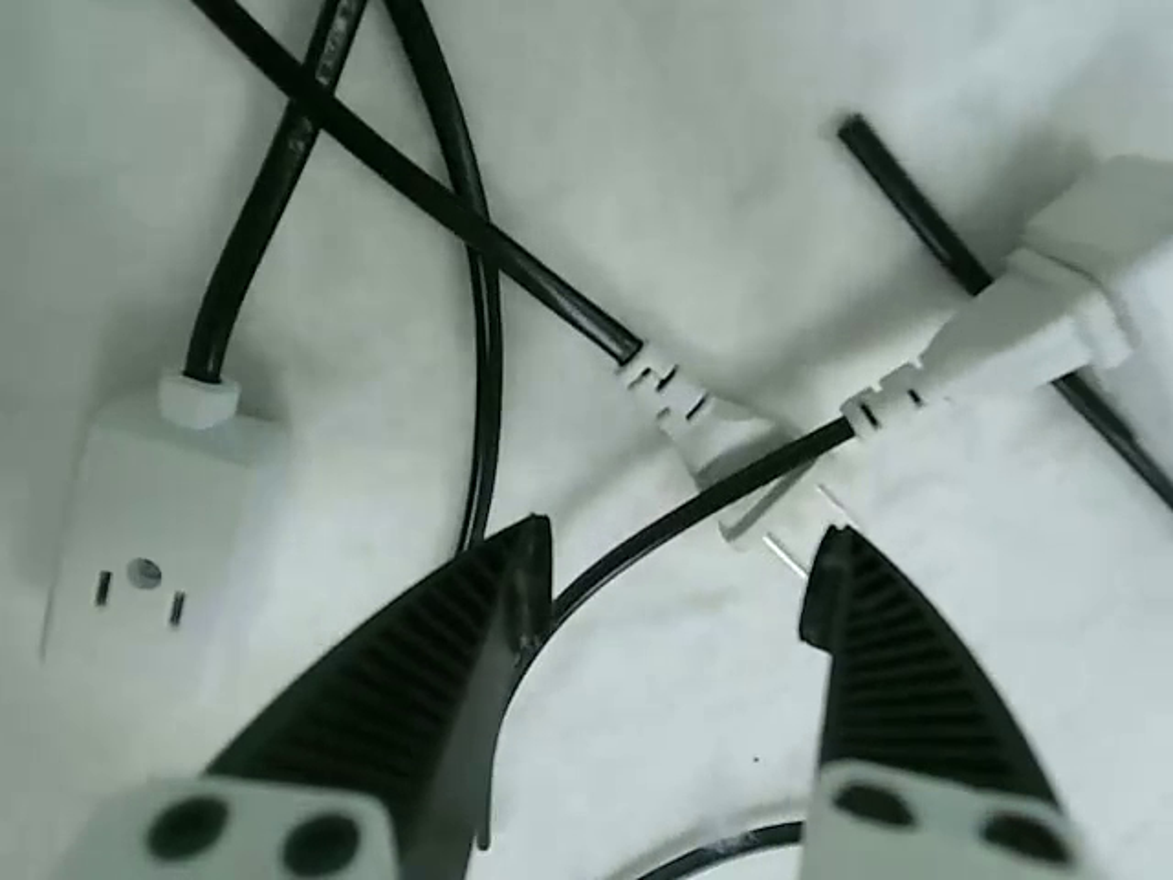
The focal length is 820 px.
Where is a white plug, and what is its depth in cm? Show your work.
Position in the image: (153, 604)
Edge pixels: (136, 690), (201, 384)
Size in the image = sqrt((201 - 136)**2 + (690 - 384)**2) = 313 px
Physical size ~ 5.2 cm
Distance from the camera = focal length * physical size / size in the image = 820 * 5.2 / 313 = 13.6 cm
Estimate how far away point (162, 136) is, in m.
0.127
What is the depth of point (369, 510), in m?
0.152
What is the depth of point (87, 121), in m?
0.126
